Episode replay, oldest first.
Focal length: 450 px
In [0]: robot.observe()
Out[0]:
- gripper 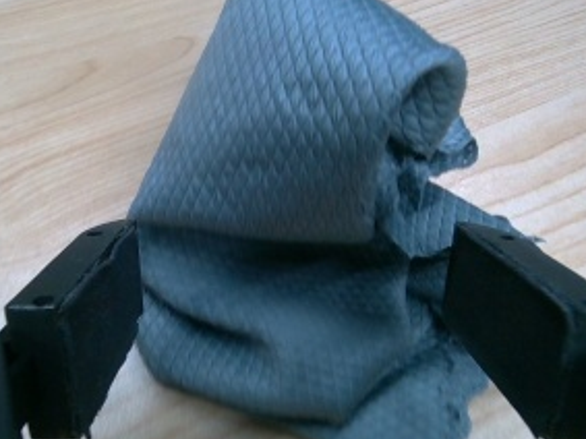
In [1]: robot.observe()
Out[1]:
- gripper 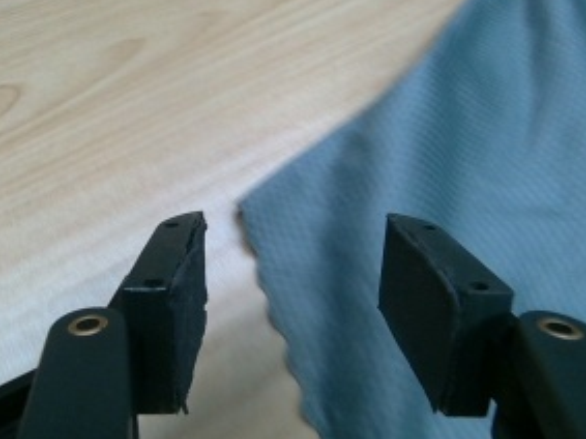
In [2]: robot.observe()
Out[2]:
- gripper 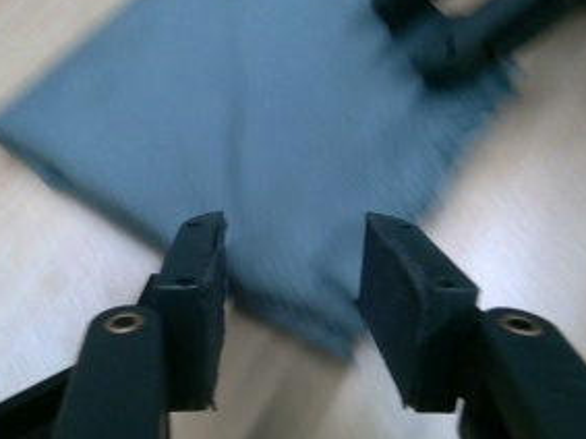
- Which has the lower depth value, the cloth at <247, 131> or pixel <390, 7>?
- The cloth at <247, 131>
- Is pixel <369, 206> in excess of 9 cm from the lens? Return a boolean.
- True
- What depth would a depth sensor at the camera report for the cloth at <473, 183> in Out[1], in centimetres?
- Around 16.8 cm
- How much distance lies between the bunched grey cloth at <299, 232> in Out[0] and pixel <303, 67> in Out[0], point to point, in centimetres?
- Around 3.9 cm
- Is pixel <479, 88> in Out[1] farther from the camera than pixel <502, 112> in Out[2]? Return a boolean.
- True
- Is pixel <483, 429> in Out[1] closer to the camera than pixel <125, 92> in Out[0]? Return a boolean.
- True
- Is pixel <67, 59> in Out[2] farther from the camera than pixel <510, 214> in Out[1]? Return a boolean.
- False
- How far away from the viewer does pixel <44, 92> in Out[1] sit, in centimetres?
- Around 15.6 cm
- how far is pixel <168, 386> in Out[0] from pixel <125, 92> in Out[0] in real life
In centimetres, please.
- Around 11.3 cm
